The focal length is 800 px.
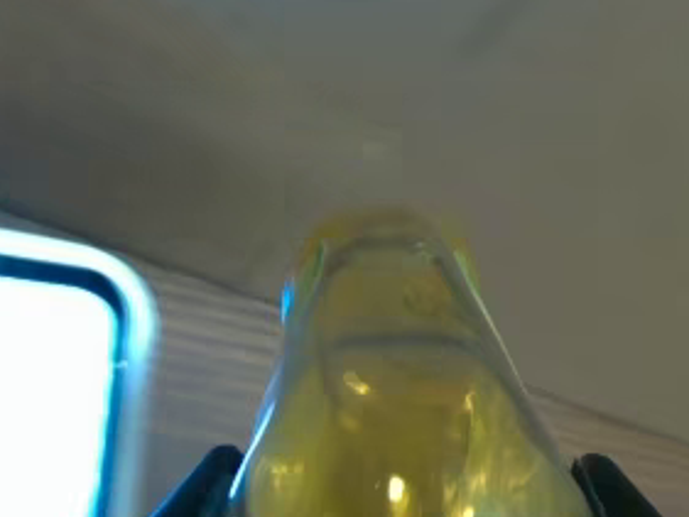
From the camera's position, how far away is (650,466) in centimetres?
49.4

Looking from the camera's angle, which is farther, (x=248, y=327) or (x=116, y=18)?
(x=248, y=327)

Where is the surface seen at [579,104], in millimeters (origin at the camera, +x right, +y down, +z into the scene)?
(91, -60, 296)

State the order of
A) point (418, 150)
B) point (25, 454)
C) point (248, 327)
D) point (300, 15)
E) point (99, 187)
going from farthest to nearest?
point (248, 327) > point (99, 187) > point (418, 150) > point (300, 15) > point (25, 454)

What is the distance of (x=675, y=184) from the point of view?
33.3cm

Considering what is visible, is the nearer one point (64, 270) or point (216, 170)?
point (64, 270)

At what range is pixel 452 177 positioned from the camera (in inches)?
12.98

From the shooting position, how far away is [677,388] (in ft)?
1.544

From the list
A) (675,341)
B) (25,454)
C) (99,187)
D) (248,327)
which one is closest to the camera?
(25,454)

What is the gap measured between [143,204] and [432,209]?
0.123 metres

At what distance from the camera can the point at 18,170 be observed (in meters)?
0.332

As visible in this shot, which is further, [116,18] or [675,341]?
[675,341]

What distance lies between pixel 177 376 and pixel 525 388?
21.5 cm

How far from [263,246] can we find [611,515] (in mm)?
300

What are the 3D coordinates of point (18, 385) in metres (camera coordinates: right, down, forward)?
(-0.088, 0.034, 0.230)

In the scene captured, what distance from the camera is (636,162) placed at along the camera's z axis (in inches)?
12.66

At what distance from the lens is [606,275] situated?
384 millimetres

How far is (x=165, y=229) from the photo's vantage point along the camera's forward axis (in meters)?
0.360

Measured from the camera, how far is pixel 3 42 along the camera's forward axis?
0.934 feet

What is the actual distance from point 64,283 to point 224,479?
0.553 ft

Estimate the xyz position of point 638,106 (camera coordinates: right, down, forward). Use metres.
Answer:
(0.115, -0.059, 0.297)

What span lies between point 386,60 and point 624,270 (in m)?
0.175

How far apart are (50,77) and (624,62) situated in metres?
0.209
